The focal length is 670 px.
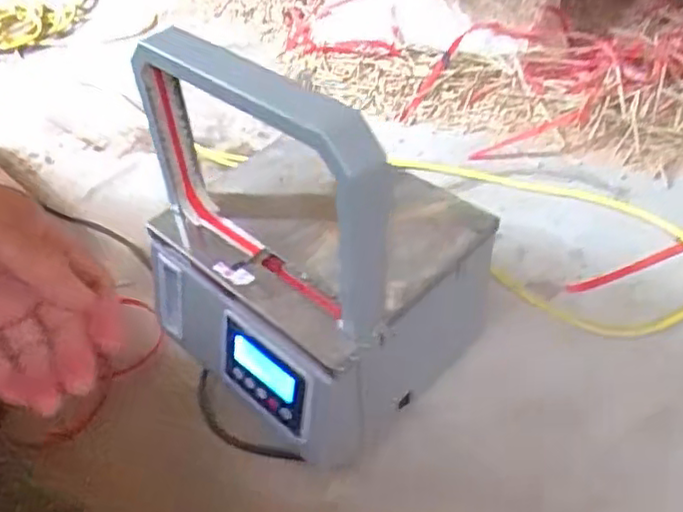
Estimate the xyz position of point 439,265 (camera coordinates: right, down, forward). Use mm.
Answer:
(87, 8, 597)

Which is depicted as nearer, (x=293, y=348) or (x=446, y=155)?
(x=293, y=348)

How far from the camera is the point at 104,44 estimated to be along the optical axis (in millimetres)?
1296

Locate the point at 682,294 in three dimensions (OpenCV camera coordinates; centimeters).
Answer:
(37.9, 4.3, 76.4)

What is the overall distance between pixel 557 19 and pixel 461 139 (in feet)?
1.15

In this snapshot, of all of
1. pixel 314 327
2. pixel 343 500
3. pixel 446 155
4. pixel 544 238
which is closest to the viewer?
pixel 314 327

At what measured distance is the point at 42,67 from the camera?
120.5 centimetres

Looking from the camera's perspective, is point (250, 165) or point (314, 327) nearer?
point (314, 327)

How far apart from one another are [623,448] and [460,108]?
55.3 cm

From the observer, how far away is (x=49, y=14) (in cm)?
132.8

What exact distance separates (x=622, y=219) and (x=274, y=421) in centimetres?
51.8

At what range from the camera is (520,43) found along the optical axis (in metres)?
1.06

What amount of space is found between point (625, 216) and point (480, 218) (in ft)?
1.10

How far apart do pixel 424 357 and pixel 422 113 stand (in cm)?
49.7

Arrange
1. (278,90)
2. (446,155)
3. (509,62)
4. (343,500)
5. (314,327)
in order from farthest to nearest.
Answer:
(509,62) > (446,155) > (343,500) > (314,327) > (278,90)

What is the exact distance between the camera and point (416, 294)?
0.56m

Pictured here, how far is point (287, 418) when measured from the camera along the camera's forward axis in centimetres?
59.2

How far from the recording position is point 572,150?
942 mm

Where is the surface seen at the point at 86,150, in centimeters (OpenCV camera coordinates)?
(-40.0, -16.5, 103.0)

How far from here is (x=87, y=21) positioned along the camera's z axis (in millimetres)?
1307

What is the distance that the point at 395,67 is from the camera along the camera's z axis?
1.06 meters

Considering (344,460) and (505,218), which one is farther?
(505,218)

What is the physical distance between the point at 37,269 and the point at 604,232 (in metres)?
0.71
